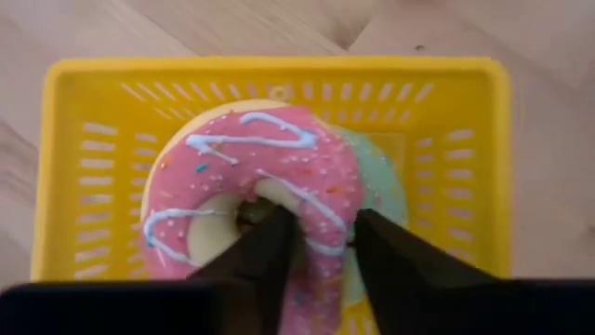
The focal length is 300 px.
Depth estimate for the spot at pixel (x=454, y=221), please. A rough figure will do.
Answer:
Approx. 11 cm
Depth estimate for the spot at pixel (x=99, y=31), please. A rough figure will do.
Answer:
Approx. 17 cm
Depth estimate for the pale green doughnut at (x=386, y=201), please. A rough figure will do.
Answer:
Approx. 12 cm
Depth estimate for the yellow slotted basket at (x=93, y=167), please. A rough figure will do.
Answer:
Approx. 12 cm
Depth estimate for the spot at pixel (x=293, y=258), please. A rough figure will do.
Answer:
Approx. 9 cm
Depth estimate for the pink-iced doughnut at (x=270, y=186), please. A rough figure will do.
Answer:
Approx. 9 cm
